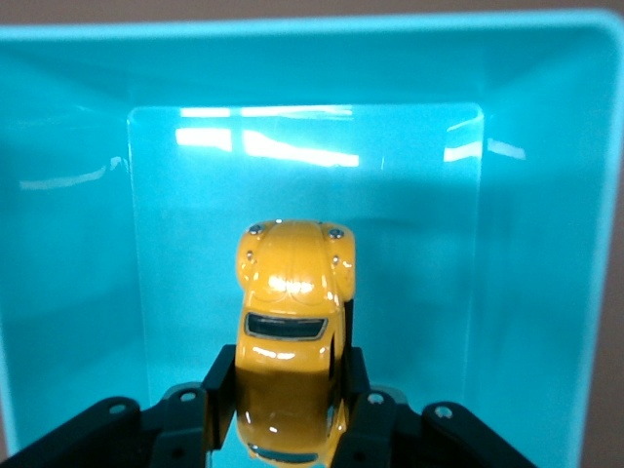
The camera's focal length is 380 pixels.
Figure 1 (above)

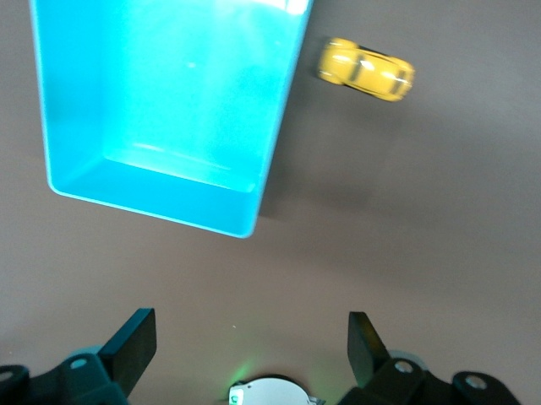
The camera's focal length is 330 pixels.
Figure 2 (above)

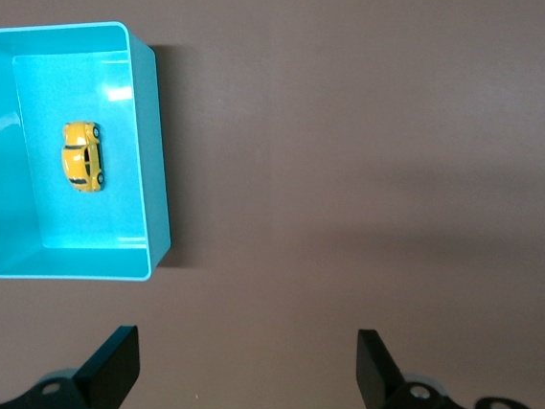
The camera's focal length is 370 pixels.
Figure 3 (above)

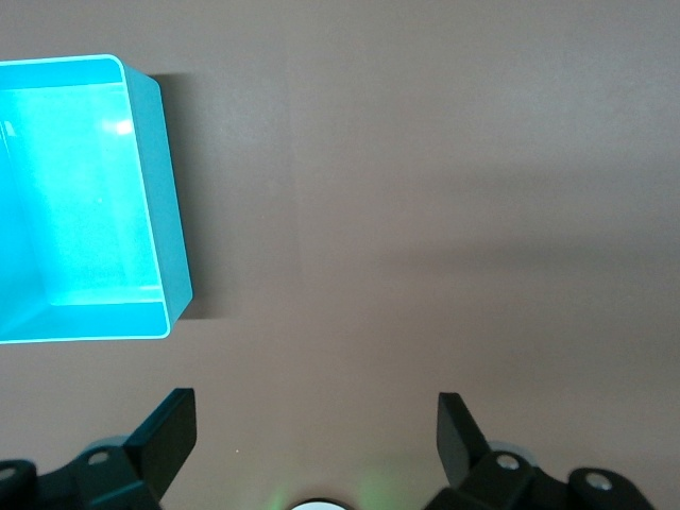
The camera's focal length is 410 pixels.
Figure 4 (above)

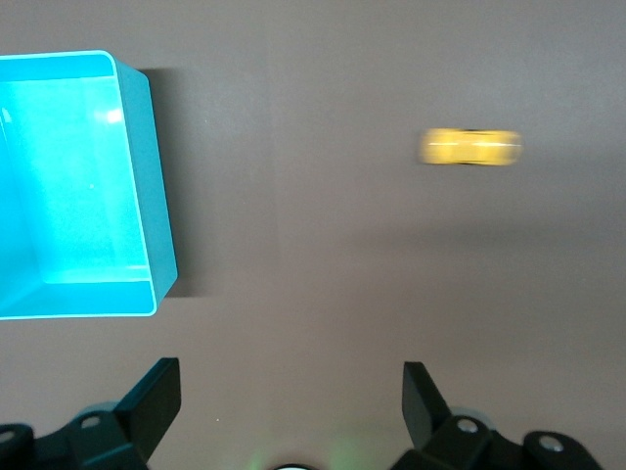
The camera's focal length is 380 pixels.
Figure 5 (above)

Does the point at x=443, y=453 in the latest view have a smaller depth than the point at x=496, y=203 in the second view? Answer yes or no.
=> yes
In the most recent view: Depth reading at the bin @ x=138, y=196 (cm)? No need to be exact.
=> 47
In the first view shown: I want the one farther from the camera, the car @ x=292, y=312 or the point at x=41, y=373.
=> point at x=41, y=373
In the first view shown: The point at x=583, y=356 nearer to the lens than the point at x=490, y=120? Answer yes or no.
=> yes
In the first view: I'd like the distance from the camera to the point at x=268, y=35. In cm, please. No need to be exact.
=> 13
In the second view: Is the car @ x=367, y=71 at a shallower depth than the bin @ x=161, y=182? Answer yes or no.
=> yes
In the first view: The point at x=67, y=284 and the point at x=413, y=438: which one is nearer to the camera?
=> point at x=413, y=438
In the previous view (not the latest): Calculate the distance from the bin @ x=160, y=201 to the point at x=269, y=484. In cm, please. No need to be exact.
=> 49
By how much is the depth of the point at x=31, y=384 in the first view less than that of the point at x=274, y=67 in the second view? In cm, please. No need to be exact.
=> 22
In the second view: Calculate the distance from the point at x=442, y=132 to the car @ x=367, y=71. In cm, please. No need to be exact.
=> 14
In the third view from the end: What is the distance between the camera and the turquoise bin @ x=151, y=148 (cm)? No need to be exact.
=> 51
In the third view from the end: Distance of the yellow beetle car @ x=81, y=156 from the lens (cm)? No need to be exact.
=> 54
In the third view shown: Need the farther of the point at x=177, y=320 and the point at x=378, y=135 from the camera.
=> point at x=177, y=320
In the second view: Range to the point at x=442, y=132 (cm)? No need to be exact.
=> 42
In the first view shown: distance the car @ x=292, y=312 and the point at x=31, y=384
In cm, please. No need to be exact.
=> 13
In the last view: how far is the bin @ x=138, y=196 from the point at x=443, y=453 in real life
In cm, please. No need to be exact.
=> 46
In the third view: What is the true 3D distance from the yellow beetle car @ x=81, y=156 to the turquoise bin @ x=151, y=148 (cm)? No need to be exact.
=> 12
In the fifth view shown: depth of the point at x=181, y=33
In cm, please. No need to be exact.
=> 49
